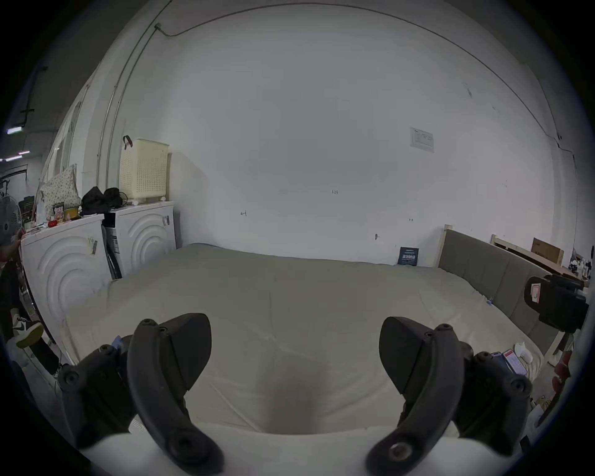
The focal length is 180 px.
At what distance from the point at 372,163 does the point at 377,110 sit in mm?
429

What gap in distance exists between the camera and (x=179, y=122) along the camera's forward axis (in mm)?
1107

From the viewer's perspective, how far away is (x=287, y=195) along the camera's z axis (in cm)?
118.8

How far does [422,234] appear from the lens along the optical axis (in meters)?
1.148

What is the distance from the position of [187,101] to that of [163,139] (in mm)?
418

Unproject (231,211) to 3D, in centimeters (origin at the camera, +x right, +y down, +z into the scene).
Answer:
(-50.5, -20.8, 125.6)

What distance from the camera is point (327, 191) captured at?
1.155 meters

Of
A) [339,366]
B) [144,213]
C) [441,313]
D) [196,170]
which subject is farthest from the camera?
[196,170]

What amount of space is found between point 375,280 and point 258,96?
1504 millimetres

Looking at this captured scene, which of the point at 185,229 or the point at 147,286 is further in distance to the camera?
the point at 185,229

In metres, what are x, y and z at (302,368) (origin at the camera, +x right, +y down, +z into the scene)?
(0.012, 0.333, 0.373)

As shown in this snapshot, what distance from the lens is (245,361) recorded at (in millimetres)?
376

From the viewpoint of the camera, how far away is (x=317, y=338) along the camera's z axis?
19.01 inches

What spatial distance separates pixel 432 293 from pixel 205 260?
1307mm

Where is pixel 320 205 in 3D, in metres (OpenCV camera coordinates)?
(0.157, -0.229, 1.182)

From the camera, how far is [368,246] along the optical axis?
1.216 m

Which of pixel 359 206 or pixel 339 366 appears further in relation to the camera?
pixel 359 206

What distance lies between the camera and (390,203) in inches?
44.45

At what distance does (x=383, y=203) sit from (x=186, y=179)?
1.567m

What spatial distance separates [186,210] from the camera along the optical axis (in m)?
1.294

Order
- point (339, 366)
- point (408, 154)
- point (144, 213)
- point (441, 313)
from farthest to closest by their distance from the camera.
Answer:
point (408, 154) > point (144, 213) > point (441, 313) > point (339, 366)

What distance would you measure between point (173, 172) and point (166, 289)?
1136mm
